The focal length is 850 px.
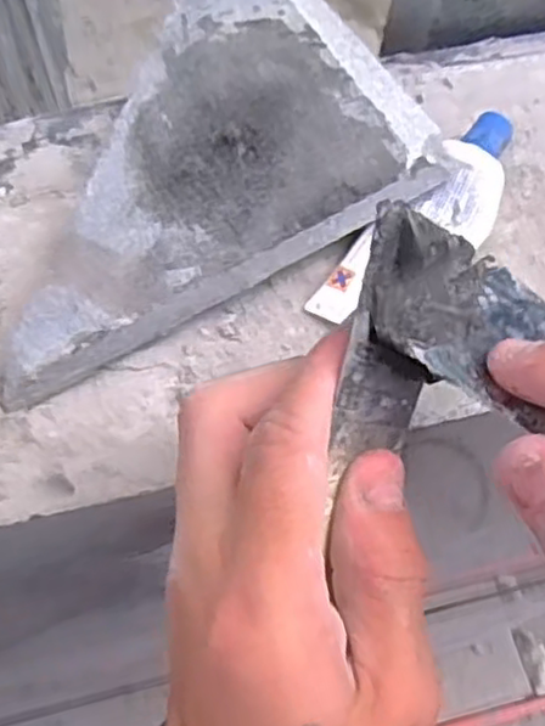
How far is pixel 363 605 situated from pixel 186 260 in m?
0.154

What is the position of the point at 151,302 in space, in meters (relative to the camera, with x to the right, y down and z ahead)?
(-0.043, -0.021, 0.304)

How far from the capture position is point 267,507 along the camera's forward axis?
0.607 feet

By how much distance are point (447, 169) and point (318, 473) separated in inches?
7.12

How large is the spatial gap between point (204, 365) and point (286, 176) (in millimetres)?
77

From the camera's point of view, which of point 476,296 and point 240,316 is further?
point 240,316

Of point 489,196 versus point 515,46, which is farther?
point 515,46

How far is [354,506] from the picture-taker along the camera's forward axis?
8.05 inches

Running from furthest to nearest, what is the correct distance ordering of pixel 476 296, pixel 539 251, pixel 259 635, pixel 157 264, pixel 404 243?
pixel 539 251, pixel 157 264, pixel 476 296, pixel 404 243, pixel 259 635

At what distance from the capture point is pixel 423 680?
0.197 m

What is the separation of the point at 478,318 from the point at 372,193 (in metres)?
0.111

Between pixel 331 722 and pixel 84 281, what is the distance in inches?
7.36

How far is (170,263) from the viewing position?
0.310 m

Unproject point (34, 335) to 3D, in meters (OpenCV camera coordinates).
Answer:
(-0.084, -0.010, 0.304)

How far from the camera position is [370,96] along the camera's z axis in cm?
33.7

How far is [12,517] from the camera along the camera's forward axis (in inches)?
10.02

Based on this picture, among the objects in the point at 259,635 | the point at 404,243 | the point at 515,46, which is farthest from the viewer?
the point at 515,46

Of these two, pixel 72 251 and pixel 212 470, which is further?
pixel 72 251

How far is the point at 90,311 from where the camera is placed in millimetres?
305

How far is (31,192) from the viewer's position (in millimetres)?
355

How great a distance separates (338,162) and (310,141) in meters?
0.016

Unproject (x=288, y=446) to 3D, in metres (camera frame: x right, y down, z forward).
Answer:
(0.004, 0.019, 0.187)

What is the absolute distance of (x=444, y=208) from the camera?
13.24 inches
